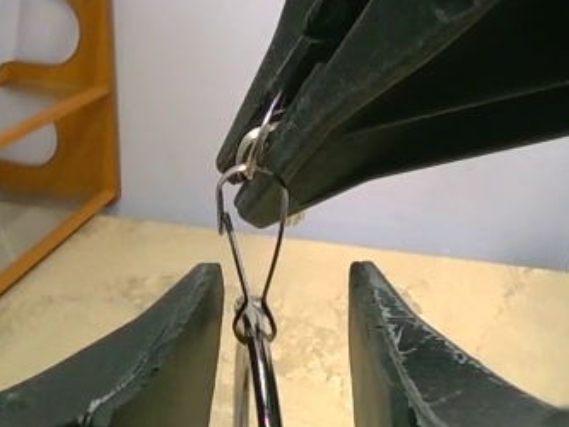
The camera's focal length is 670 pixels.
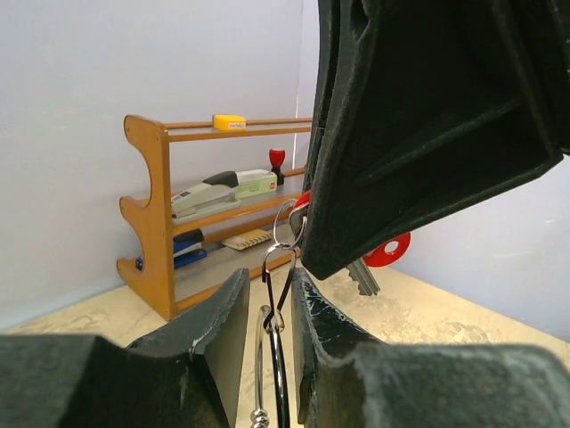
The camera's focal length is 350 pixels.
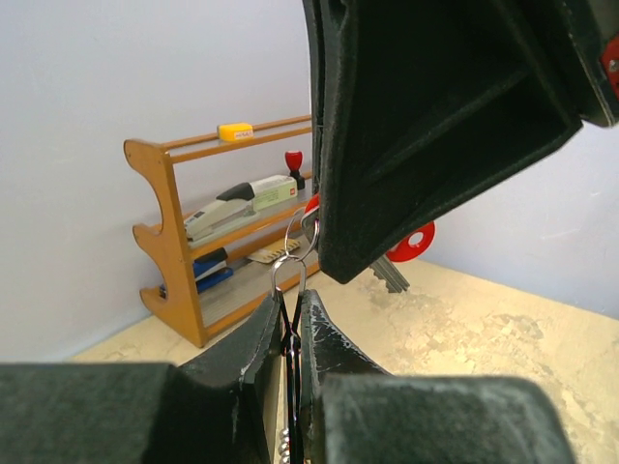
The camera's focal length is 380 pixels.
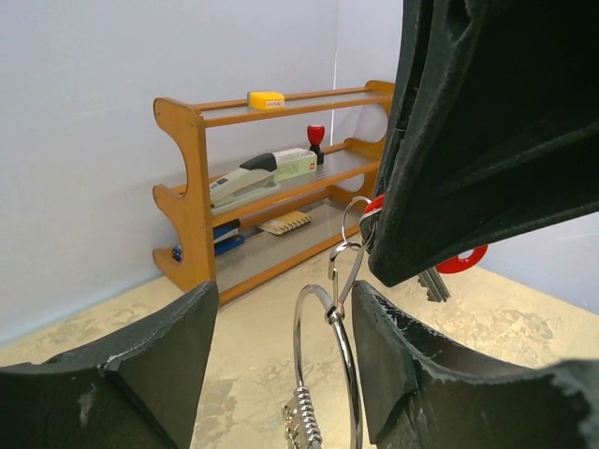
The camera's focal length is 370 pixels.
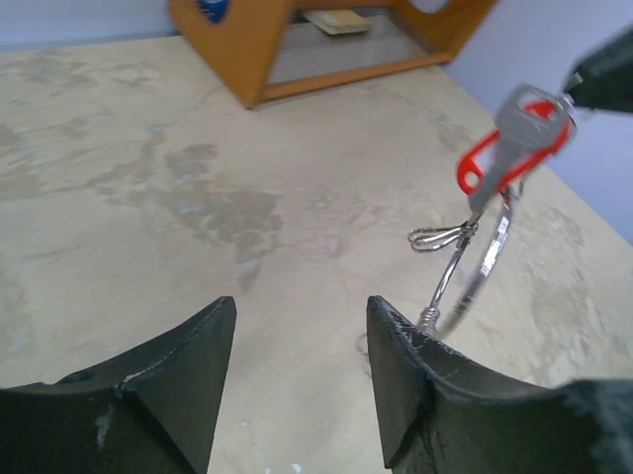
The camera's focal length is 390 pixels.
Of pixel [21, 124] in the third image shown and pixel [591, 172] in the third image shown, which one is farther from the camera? pixel [591, 172] in the third image shown
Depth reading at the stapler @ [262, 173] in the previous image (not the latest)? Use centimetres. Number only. 58.4
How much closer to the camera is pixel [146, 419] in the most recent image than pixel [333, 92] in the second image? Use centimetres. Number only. 2.4
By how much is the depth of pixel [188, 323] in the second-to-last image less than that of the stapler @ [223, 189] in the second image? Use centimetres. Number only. 49.2
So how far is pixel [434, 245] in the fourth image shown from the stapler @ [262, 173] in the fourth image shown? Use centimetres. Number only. 49.4
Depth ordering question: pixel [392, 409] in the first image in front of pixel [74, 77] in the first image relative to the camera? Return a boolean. true
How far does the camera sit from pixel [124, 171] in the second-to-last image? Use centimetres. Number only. 57.5
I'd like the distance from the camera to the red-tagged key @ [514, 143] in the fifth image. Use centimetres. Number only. 15.3
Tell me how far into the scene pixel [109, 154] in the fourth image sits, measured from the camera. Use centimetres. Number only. 55.0
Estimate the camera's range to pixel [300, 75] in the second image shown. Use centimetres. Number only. 86.2
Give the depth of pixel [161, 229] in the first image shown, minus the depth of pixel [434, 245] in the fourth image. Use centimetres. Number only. 66.5
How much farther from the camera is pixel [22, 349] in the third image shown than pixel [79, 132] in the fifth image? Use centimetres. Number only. 19.8
